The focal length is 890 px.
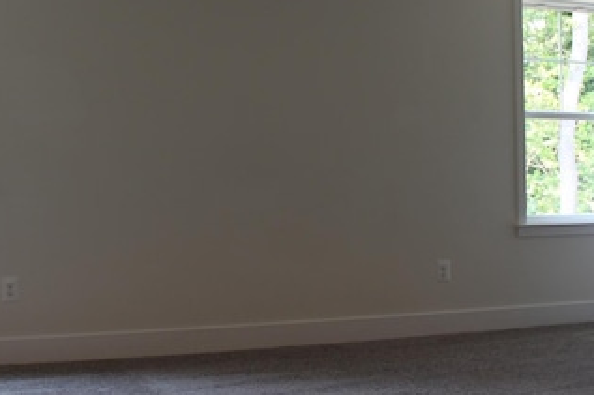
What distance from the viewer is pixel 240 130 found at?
4.86m

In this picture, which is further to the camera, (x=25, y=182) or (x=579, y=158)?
(x=579, y=158)

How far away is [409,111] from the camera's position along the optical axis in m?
5.30

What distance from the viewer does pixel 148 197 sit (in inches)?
183

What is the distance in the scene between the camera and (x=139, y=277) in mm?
4642

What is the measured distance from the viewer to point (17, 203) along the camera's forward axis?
4401mm

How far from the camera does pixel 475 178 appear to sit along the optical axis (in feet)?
18.0

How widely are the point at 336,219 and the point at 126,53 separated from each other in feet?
4.96

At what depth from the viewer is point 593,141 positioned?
19.9 ft

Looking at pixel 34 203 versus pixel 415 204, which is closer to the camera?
pixel 34 203

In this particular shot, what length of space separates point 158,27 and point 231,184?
3.07ft

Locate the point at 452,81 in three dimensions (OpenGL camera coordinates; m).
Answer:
(0.94, 0.71, -5.42)

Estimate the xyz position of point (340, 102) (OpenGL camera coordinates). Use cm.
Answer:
(25, 55, -511)

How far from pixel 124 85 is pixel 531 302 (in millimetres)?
2877

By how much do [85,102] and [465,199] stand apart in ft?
7.78

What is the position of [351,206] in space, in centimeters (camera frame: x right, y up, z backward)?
(31, -5, -514)

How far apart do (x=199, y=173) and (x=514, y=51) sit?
222 centimetres

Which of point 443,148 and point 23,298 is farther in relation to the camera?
point 443,148

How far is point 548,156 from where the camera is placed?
19.3 feet

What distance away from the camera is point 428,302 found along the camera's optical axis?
5360mm

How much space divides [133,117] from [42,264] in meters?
0.89
